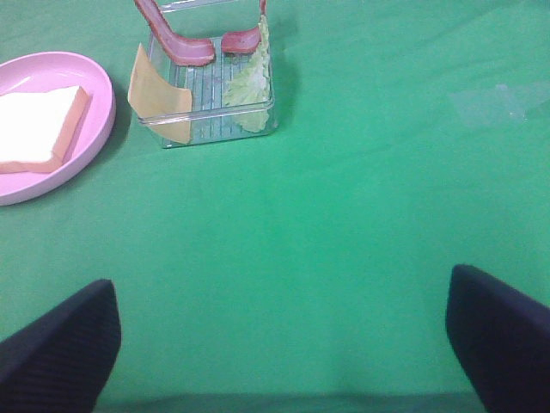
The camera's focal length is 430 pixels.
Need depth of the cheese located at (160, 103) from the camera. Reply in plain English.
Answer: Looks like 443 mm.
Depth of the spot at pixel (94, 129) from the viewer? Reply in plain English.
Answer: Roughly 465 mm.
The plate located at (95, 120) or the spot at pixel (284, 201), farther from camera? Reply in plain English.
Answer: I'd go with the plate located at (95, 120).
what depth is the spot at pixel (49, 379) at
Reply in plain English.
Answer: Close to 86 mm.
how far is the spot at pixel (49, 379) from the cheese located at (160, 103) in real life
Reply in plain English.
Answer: Best guess: 386 mm.
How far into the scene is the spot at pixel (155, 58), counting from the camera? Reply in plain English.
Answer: Looks like 484 mm.
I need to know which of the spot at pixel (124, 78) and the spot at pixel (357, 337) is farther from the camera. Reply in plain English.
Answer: That's the spot at pixel (124, 78).
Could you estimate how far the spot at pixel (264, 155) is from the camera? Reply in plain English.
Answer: About 422 mm.
